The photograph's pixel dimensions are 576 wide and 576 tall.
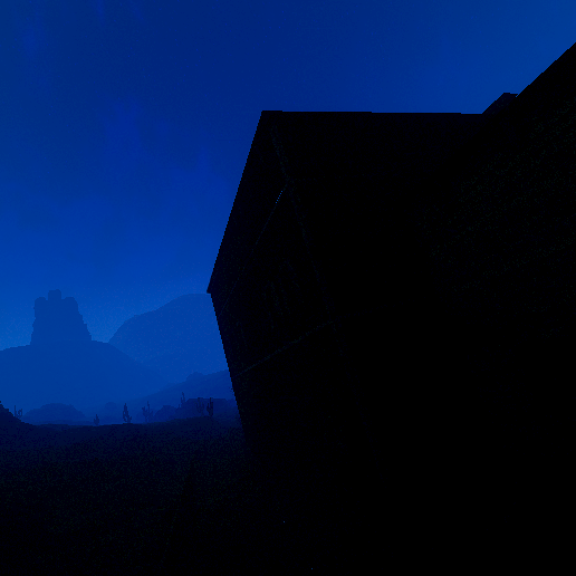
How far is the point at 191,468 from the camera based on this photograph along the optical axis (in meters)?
20.4

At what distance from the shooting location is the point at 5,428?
3843 cm

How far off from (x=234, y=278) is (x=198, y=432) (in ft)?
109

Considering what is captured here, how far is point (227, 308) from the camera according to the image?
20489 mm

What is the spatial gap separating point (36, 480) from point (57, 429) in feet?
138

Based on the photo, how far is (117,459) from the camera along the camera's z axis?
80.6 feet

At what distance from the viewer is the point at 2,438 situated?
36272 mm

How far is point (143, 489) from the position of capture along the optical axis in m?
20.2

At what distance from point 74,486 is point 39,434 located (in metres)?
28.3

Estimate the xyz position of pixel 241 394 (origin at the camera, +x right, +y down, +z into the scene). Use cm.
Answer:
(-300, 626, 2102)

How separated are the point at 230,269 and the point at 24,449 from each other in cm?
3278

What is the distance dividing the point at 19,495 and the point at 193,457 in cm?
1006

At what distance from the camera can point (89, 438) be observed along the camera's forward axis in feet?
132

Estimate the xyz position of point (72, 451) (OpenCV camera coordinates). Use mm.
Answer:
(-18838, 13961, 30658)

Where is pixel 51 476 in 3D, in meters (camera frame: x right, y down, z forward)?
(-13.22, 10.33, 19.74)

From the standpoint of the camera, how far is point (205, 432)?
44442 mm

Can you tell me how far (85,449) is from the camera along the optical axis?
104 ft

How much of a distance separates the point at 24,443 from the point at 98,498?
2609 centimetres
